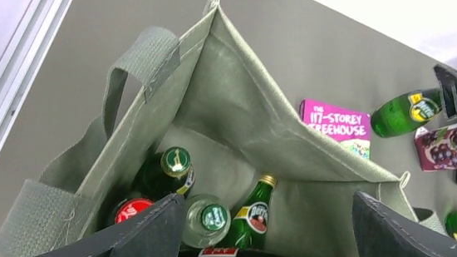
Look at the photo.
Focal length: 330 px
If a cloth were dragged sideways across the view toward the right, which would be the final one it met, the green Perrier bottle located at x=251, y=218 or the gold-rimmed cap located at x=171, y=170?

The green Perrier bottle.

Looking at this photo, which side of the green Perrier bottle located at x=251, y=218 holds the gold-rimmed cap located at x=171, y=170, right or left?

Left.

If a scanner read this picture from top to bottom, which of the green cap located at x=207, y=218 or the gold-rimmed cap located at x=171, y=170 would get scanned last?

The green cap.

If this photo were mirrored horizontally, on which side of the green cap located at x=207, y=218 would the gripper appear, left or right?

Left.

